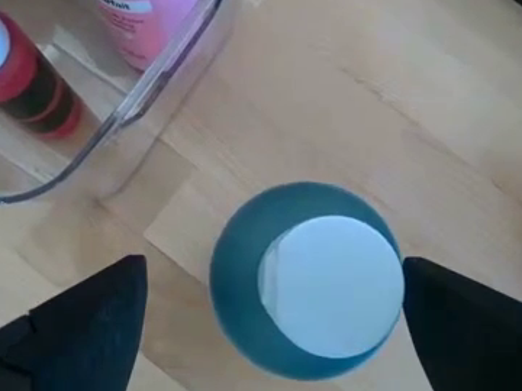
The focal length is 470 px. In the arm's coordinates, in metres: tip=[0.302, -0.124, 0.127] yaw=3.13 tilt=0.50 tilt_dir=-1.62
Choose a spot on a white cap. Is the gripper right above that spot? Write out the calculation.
White cap: pixel (311, 283)
Going straight down, the gripper lands at: (280, 277)
Error right in the image ≈ 0.004 m
Error up in the image ≈ -0.001 m
Image right, in the arm's axes = (cos(yaw), sin(yaw)) = (cos(3.13), sin(3.13)) = (-1.000, 0.012)
Image up, in the arm's axes = (-sin(yaw), cos(yaw)) = (-0.012, -1.000)
Move = error right × image right + error up × image up = 0.004 × (-1.000, 0.012) + (-0.001) × (-0.012, -1.000) = (-0.004, 0.001) m
New position = tip + move = (0.302, -0.124) + (-0.004, 0.001) = (0.298, -0.123) m
Length of the move = √((-0.004)² + 0.001²) = 0.004 m
Lined up (within 0.02 m)? 0.004 < 0.02, so yes
